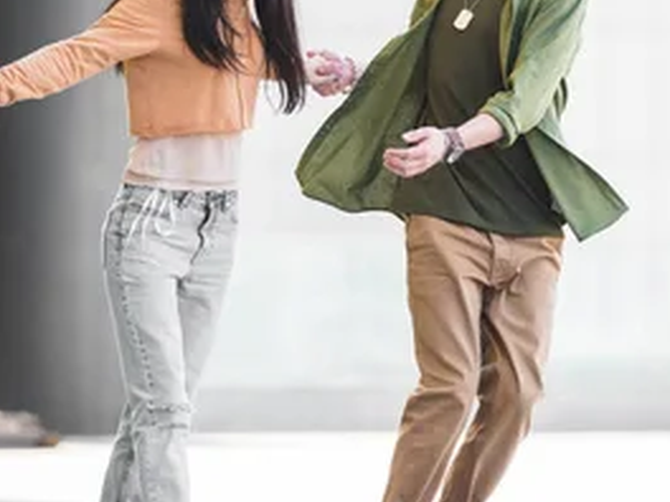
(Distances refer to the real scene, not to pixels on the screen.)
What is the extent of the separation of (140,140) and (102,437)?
2325cm

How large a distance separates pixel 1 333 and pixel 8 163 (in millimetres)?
1041

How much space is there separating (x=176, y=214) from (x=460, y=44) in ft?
2.86

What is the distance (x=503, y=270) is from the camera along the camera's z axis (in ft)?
51.5

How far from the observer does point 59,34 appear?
1504 inches

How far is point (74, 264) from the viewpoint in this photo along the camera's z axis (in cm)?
3854

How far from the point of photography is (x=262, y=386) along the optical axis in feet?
150

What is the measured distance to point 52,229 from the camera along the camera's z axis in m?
38.5

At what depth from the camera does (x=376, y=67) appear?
1595cm

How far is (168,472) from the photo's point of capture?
15.3 m

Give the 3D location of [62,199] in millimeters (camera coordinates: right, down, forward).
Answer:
(-1644, -314, 38565)

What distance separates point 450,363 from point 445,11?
0.94 m

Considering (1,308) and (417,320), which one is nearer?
(417,320)

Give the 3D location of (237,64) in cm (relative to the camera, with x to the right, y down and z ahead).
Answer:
(-24, -45, 1560)

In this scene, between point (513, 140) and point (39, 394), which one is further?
point (39, 394)

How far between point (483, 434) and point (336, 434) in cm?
2893

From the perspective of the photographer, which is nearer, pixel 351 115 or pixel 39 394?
pixel 351 115

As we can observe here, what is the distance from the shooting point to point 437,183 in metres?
15.7

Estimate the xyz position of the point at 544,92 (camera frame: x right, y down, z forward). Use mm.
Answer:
(501, -379, 15302)

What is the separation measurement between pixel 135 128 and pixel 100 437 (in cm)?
2326

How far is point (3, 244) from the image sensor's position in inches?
1513
